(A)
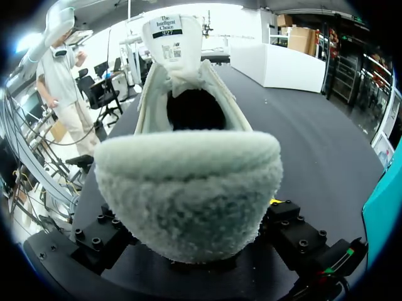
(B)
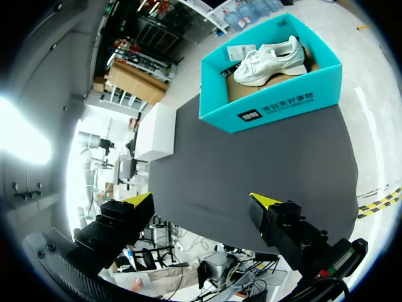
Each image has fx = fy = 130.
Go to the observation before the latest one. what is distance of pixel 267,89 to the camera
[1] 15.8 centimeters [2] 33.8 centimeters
2
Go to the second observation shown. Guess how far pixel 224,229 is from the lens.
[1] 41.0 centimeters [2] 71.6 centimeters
1
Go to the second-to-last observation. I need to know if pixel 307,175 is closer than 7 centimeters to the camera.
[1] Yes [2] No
2
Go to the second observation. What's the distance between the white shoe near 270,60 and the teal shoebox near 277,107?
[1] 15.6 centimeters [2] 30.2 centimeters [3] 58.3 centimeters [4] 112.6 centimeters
1
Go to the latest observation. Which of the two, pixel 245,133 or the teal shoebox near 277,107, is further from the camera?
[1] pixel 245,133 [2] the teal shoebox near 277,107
1
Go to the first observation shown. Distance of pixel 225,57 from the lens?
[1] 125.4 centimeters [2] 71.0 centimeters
1
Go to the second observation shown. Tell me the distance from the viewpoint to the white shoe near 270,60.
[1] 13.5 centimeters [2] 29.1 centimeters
2
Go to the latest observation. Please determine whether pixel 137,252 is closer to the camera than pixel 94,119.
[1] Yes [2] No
1
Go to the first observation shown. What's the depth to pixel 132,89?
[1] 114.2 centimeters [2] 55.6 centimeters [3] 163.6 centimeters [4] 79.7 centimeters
3
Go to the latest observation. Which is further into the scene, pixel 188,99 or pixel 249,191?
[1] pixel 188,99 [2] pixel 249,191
1
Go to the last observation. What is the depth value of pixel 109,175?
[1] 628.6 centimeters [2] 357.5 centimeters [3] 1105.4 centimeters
2
